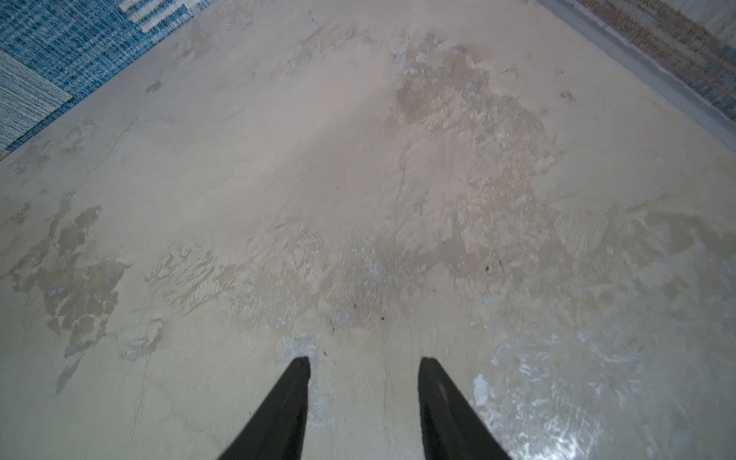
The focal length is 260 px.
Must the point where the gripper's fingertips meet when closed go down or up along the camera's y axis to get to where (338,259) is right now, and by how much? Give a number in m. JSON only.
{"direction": "up", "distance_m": 0.027}

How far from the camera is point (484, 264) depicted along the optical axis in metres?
0.180

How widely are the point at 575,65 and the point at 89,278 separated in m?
0.484

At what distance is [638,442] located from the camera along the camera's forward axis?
0.139m

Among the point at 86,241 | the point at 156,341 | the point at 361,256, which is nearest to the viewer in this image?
the point at 361,256

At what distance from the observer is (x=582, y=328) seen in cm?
15.7

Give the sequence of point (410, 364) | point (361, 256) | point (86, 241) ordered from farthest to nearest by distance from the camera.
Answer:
point (86, 241)
point (361, 256)
point (410, 364)

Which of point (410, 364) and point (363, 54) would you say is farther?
point (363, 54)

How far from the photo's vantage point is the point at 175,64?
1.083 ft

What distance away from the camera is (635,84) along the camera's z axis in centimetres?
18.9

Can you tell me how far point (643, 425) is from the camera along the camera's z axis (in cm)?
14.0

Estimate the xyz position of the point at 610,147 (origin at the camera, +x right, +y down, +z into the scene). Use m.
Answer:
(0.173, -0.053, 0.181)

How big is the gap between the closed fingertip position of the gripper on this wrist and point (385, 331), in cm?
9.2

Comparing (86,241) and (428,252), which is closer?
(428,252)

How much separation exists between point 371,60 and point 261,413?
0.275 m

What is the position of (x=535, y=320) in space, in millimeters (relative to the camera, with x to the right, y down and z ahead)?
(109, 55, 164)

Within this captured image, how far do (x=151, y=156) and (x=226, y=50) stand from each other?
0.146 metres

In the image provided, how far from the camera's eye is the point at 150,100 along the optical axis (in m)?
0.322

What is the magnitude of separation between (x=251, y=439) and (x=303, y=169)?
0.205 metres

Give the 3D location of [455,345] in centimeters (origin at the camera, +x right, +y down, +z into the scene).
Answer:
(6.1, 7.3, 17.1)

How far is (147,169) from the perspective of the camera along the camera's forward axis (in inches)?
11.37

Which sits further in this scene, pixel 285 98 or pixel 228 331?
pixel 285 98

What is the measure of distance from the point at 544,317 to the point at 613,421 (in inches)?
2.24

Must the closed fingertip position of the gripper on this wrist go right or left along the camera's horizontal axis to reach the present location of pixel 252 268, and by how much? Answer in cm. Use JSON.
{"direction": "left", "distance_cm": 9.7}

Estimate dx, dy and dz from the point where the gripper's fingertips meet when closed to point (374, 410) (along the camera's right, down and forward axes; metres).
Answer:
(0.006, 0.063, 0.077)

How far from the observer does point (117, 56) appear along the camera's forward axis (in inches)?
14.61

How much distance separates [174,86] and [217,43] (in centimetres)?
7.3
